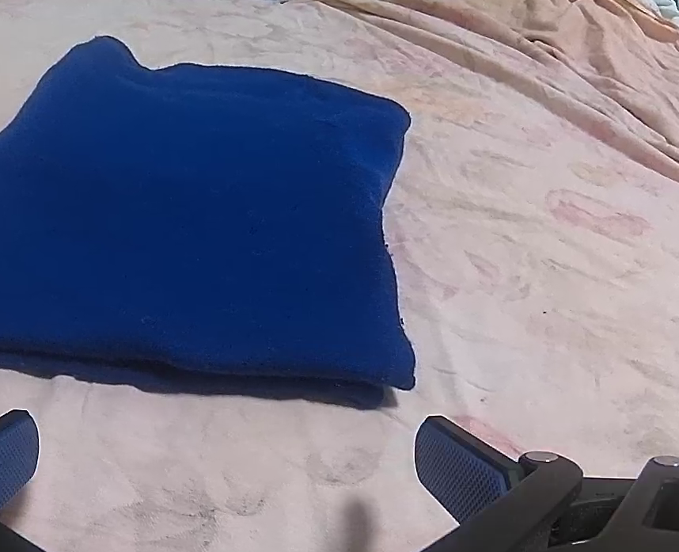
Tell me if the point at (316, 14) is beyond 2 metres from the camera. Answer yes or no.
no
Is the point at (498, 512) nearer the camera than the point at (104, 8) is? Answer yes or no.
yes
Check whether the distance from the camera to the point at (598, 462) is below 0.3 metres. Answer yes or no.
yes
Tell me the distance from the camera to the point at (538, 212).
approx. 0.361 metres
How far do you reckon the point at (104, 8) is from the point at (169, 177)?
approx. 0.464 metres
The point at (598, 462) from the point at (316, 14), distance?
approx. 0.630 metres
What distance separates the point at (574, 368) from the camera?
approx. 0.248 metres
